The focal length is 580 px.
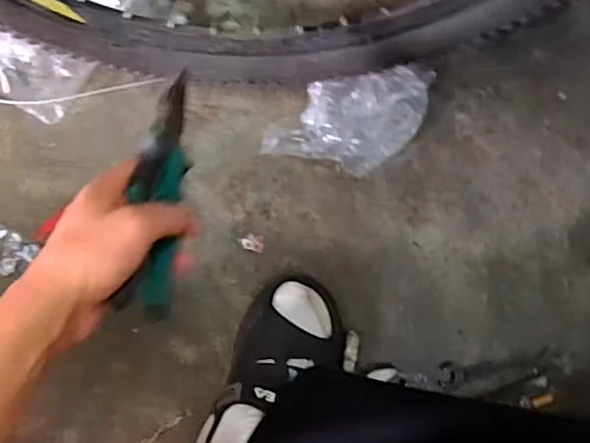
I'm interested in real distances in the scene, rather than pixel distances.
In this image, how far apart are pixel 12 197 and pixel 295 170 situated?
0.327 meters

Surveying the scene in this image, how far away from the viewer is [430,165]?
0.725m

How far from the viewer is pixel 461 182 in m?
0.741

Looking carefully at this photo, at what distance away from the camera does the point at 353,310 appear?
2.383 feet

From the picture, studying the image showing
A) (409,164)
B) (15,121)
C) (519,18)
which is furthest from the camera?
(409,164)

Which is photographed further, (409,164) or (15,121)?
(409,164)

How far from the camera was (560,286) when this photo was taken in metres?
0.782

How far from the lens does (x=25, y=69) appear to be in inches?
24.67

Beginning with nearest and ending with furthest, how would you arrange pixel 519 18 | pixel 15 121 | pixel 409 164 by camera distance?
pixel 519 18 → pixel 15 121 → pixel 409 164

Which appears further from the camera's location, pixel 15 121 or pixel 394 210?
pixel 394 210

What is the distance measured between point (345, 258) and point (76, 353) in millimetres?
339

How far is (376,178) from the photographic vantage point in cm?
71.9

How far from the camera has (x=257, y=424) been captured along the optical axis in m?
0.578

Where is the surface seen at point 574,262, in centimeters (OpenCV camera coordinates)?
(35.4, 5.2, 78.3)

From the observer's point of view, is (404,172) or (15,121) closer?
(15,121)

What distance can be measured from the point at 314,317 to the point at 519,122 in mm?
358

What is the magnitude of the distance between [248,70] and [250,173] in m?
0.122

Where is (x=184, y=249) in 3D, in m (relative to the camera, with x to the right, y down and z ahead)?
(-0.131, 0.032, 0.671)

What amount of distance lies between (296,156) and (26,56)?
32.6 centimetres

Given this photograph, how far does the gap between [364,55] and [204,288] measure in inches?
12.55

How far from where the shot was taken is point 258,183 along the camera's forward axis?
68.6 centimetres

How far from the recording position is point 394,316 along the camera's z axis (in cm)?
73.4

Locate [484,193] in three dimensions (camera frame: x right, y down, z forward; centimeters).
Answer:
(23.3, -3.5, 75.0)
